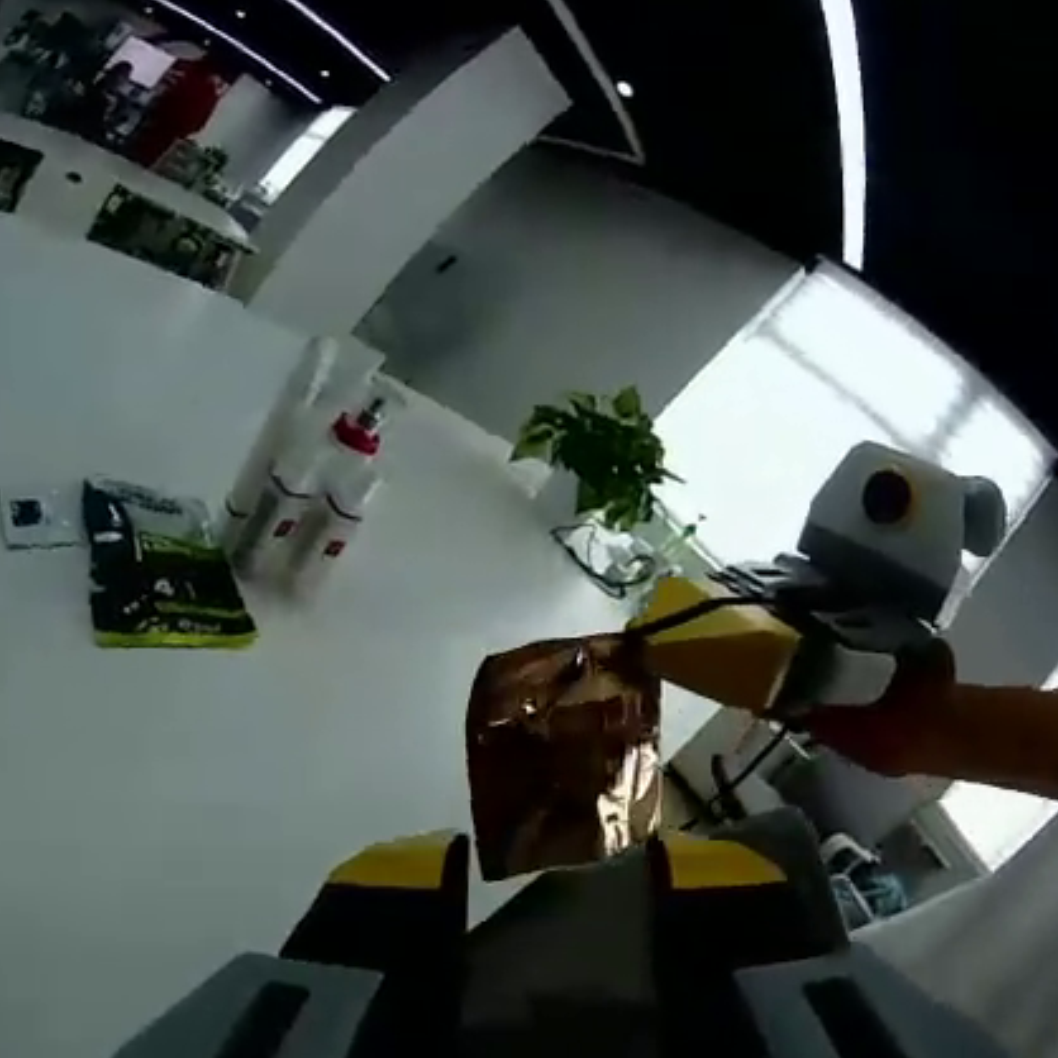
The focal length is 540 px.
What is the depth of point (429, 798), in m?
0.33
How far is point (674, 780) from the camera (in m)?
2.36
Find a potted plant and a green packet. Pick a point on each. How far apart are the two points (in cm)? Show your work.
Potted plant: pixel (591, 436), depth ~ 118.8 cm
Green packet: pixel (158, 588), depth ~ 27.0 cm
Offset in the image plane ~ 48.6 cm
Depth offset = 118.8 - 27.0 = 91.8 cm
Total distance = sqrt(offset in the image plane**2 + depth offset**2) = sqrt(48.6**2 + 91.8**2) = 103.9 cm
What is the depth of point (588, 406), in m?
1.32
